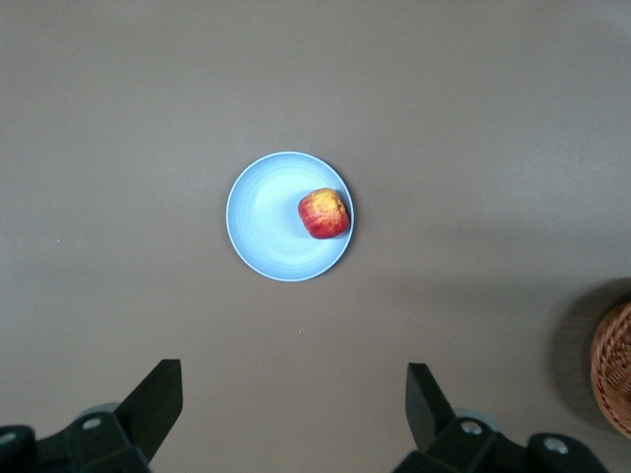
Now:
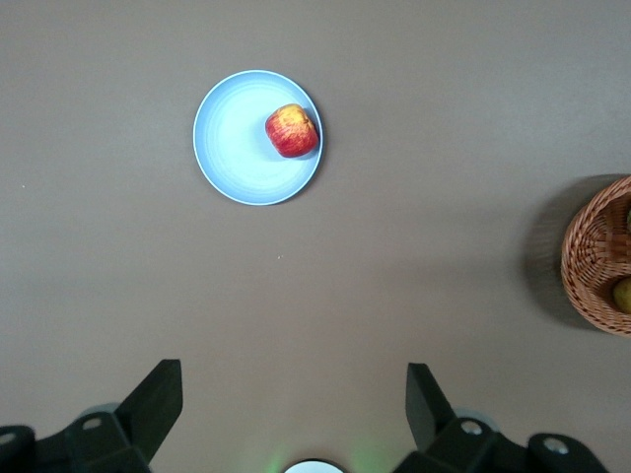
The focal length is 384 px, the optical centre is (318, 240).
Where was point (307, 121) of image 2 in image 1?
[340, 207]
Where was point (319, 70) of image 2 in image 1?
[354, 154]
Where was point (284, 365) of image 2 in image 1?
[296, 440]
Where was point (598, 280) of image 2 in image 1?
[629, 384]
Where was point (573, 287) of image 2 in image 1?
[603, 394]
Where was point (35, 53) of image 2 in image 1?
[85, 120]
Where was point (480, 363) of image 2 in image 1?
hidden
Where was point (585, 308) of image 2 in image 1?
[615, 418]
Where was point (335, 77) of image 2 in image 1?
[369, 162]
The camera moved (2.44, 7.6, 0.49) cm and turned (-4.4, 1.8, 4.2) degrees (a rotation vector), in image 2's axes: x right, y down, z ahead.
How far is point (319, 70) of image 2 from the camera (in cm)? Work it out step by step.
Same point in image 1: (354, 154)
Lens distortion: small
Corrected for the turn = (354, 154) rotated by (4.4, -1.8, -4.2) degrees = (335, 121)
Disparity in y = 121 - 70 = 51 px
Pixels from centre = 121 - 240 = -119 px
Depth = (focal length × move down - pixels from centre × move ahead) / disparity = (384 × 7.6 - (-119) × 0.49) / 51 = (2918.4 - (-58.31)) / 51 = 2976.71 / 51 = 58.4 cm
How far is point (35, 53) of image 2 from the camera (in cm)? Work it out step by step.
Same point in image 1: (85, 120)
Lens distortion: small
Corrected for the turn = (85, 120) rotated by (4.4, -1.8, -4.2) degrees = (52, 103)
Disparity in y = 103 - 53 = 50 px
Pixels from centre = 103 - 240 = -137 px
Depth = (focal length × move down - pixels from centre × move ahead) / disparity = (384 × 7.6 - (-137) × 0.49) / 50 = (2918.4 - (-67.13)) / 50 = 2985.53 / 50 = 59.7 cm
